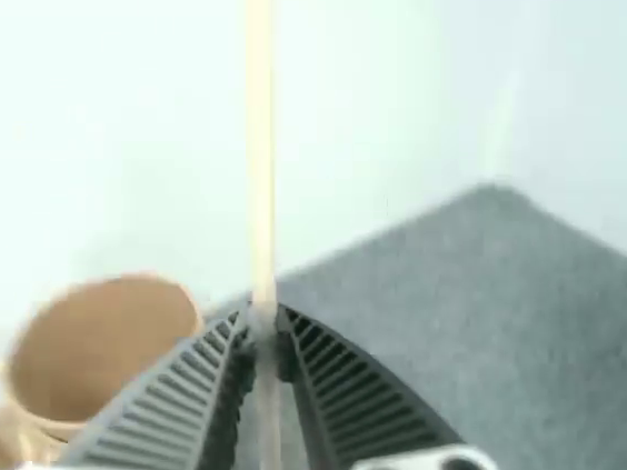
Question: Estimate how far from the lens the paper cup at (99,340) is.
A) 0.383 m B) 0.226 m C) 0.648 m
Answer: B) 0.226 m

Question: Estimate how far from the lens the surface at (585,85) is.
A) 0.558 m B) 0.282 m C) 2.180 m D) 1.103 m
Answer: A) 0.558 m

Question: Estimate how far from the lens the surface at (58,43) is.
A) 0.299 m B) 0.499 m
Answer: A) 0.299 m

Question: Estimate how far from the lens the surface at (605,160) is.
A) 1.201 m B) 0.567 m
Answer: B) 0.567 m

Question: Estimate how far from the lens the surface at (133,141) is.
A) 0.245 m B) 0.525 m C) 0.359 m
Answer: C) 0.359 m

